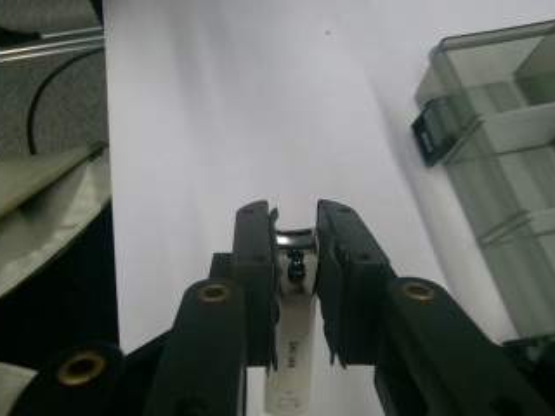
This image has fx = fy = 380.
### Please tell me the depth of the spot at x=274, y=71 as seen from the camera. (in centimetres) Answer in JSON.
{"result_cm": 23}

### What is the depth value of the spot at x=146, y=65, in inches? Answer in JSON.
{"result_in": 9}

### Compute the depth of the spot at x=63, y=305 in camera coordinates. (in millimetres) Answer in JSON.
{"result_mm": 220}

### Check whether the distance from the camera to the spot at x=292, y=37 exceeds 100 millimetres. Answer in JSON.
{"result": true}

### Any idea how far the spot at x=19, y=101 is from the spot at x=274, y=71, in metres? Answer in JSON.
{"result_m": 1.03}

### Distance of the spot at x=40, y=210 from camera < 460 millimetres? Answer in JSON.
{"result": true}

